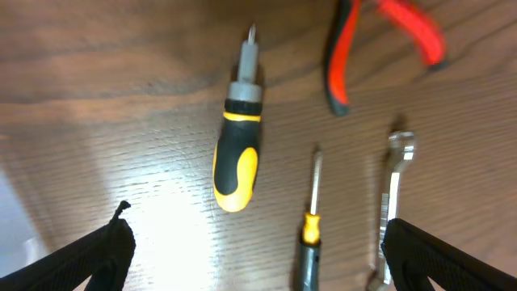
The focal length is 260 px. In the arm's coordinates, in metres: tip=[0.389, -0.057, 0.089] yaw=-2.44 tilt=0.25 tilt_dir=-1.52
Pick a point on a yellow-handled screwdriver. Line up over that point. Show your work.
Yellow-handled screwdriver: at (236, 156)
Where the gripper would land: (239, 173)
Error right in the image ≈ -0.001 m
Error up in the image ≈ 0.011 m
Image right, in the arm's axes = (cos(yaw), sin(yaw)) = (cos(-2.44), sin(-2.44)) = (-0.764, -0.645)
Image up, in the arm's axes = (-sin(yaw), cos(yaw)) = (0.645, -0.764)
Move = error right × image right + error up × image up = -0.001 × (-0.764, -0.645) + 0.011 × (0.645, -0.764) = (0.008, -0.008) m
Target = tip + move = (0.389, -0.057) + (0.008, -0.008) = (0.397, -0.065) m
Length of the move = √(0.008² + (-0.008)²) = 0.011 m
Lined up before the move (within 0.02 m)? 0.011 < 0.02, so yes
